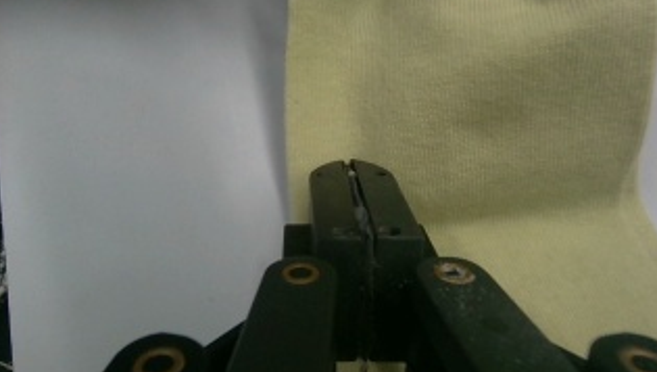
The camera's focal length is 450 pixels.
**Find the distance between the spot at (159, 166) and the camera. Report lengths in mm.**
From where the picture was taken, the spot at (159, 166) is about 121 mm away.

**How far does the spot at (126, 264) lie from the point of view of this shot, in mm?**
Seen from the camera, the spot at (126, 264) lies at a depth of 110 mm.

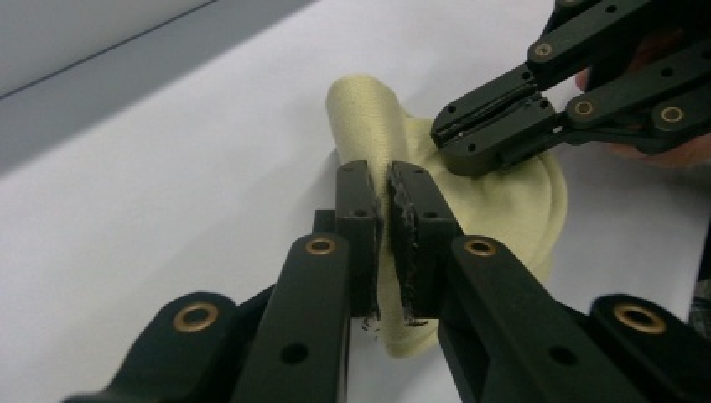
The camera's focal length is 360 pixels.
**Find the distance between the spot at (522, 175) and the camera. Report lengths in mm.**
From where the picture was taken, the spot at (522, 175) is about 132 mm away.

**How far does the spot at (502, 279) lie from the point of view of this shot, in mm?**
Seen from the camera, the spot at (502, 279) lies at a depth of 64 mm.

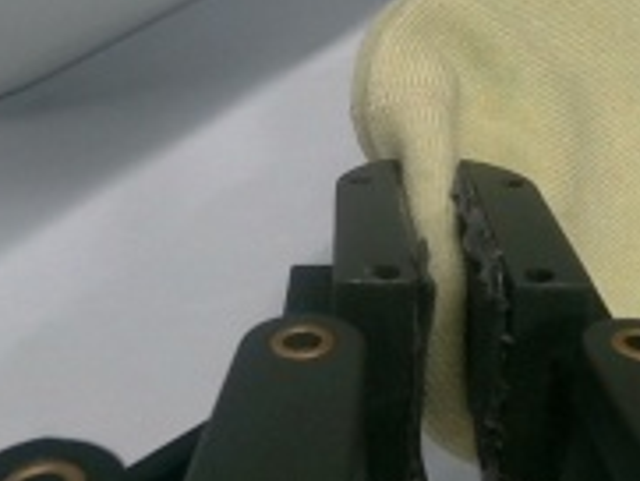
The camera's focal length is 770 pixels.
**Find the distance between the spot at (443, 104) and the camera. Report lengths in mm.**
From where the picture was taken, the spot at (443, 104) is about 113 mm away.

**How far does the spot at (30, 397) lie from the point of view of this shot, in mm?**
Seen from the camera, the spot at (30, 397) lies at a depth of 134 mm.

